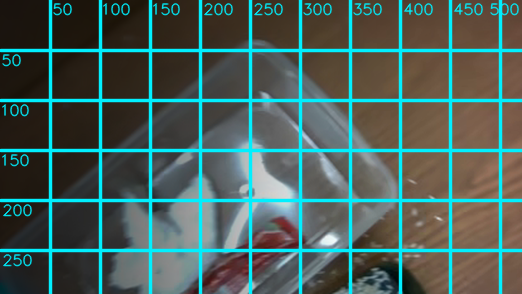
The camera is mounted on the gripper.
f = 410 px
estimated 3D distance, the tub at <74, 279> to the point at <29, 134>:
182 millimeters
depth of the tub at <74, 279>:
425 millimeters
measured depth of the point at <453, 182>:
438 millimeters
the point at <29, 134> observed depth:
466 millimeters
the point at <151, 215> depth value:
388 millimeters
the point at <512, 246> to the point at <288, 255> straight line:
221 millimeters
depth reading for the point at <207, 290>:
384 millimeters
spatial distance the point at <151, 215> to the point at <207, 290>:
91 millimeters
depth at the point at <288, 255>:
415 millimeters
